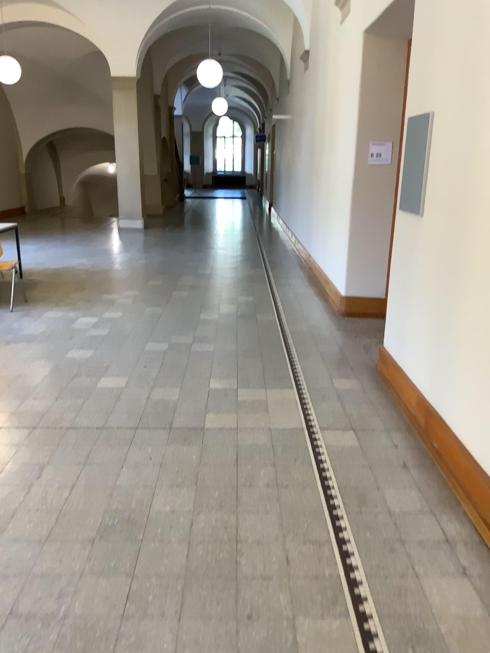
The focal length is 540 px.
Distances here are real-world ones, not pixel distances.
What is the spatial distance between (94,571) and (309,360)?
2.59 meters

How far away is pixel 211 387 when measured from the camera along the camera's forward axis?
3832 mm

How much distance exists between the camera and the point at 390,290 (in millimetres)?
3889

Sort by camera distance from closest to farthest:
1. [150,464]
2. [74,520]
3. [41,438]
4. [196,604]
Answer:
[196,604]
[74,520]
[150,464]
[41,438]

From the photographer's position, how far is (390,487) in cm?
268

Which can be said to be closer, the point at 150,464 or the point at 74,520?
the point at 74,520

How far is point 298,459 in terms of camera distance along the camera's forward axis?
9.61 feet

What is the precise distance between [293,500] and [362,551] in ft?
1.46

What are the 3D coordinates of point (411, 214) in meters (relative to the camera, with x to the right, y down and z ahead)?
(1.07, -0.67, 3.47)

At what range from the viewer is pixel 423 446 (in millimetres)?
3055

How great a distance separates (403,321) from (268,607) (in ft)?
7.39

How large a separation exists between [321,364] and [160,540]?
2.27m

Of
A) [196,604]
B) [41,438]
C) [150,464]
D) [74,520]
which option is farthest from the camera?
[41,438]

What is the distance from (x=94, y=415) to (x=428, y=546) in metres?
2.08

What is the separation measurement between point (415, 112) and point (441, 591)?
8.94ft

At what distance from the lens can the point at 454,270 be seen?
280cm

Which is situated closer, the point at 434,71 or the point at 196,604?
the point at 196,604

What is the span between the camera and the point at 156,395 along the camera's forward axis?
12.2ft

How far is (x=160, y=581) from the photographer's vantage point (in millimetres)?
2053

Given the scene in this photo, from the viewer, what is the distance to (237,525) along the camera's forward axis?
7.87 feet

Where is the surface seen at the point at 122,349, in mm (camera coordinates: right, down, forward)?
(-1010, 251, 4508)

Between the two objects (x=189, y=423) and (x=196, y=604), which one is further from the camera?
(x=189, y=423)

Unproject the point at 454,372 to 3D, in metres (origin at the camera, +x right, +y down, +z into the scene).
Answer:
(1.08, 0.27, 2.80)
